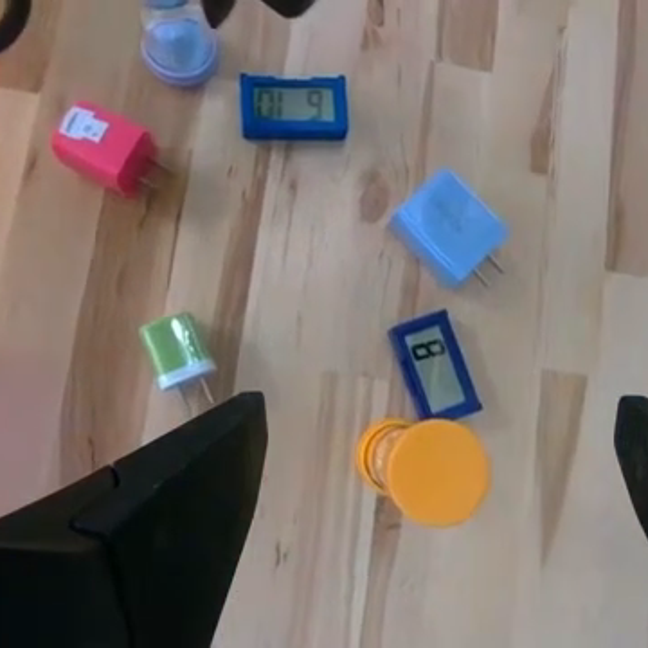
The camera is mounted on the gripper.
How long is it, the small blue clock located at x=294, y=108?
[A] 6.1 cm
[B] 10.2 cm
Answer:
A
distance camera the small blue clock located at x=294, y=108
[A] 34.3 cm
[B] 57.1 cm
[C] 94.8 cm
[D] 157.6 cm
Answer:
A
